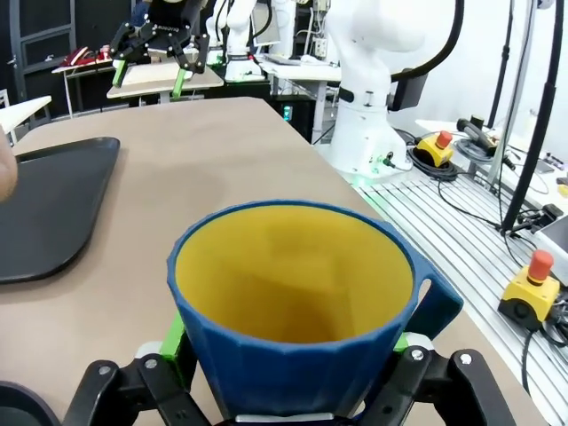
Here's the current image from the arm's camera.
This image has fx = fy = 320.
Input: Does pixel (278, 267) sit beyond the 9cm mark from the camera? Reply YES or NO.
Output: YES
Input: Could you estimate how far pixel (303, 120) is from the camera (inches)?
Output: Depth: 106.8in.
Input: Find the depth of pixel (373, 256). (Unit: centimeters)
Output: 11.4cm or so.
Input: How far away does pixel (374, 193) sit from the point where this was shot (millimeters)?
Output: Close to 671mm.
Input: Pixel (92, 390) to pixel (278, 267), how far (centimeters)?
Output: That's roughly 9.0cm.
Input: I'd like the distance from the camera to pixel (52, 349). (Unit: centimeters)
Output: 17.6cm.
